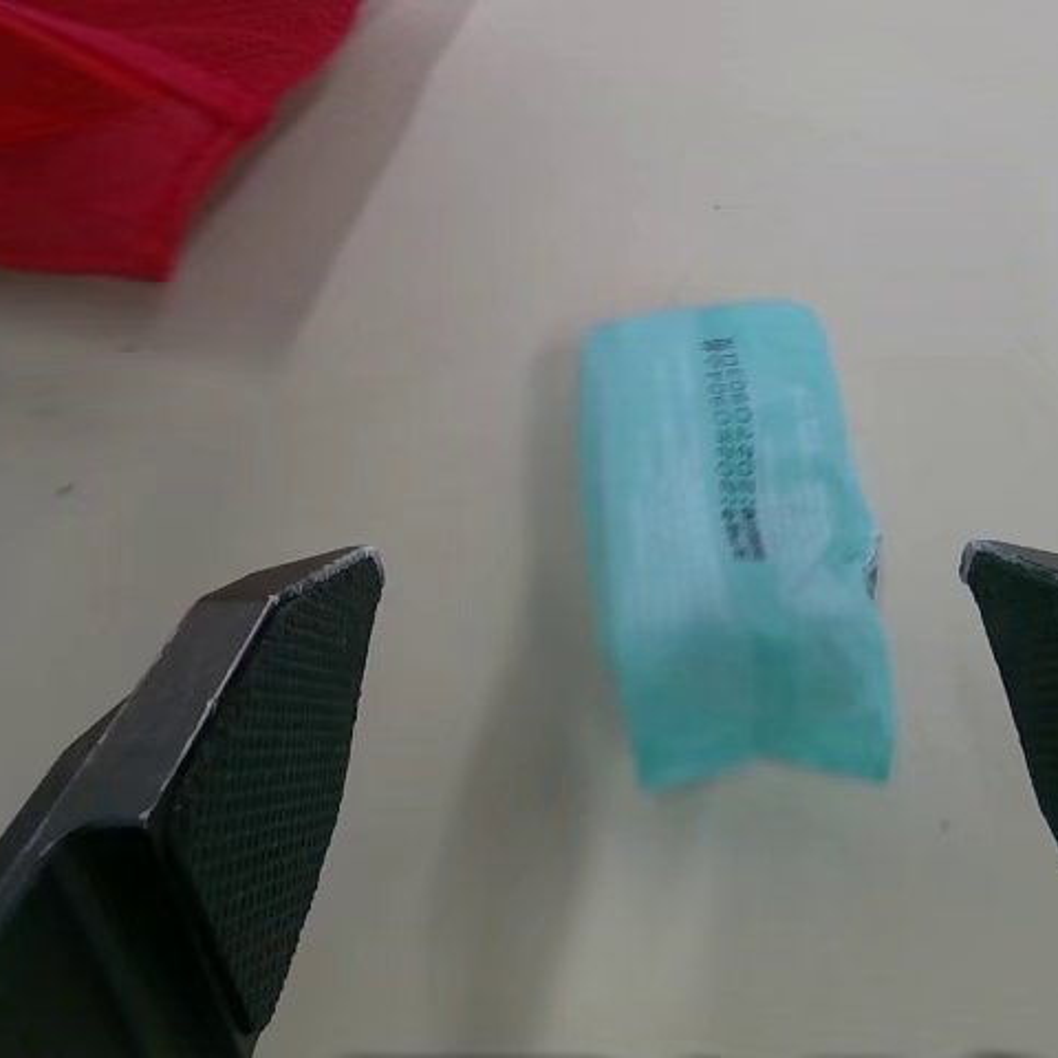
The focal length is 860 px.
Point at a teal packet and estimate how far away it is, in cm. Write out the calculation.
Pixel: (728, 523)
Endpoints: (589, 560), (877, 535)
Span in the image = √((877 − 589)² + (560 − 535)²) = 289 px
True span ≈ 4.9 cm
Depth = focal length × true span ÷ span in the image = 860 × 4.9 ÷ 289 = 14.6 cm
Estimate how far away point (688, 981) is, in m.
0.120
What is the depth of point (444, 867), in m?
0.124
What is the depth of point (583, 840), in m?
0.128
